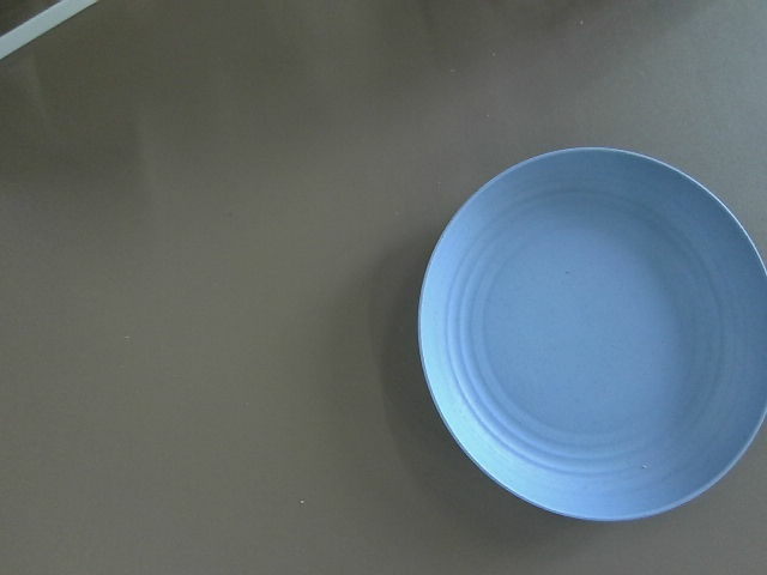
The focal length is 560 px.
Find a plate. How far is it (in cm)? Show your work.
Location: (592, 312)
Edges: (592, 149), (592, 519)
Size in pixels = 519 − 149 = 370 px
Actual size ≈ 22.6 cm
Distance from the camera = focal length × actual size ÷ size in pixels = 560 × 22.6 ÷ 370 = 34.2 cm
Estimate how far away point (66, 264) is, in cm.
35.3
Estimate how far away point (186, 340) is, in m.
0.351
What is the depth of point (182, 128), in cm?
36.8
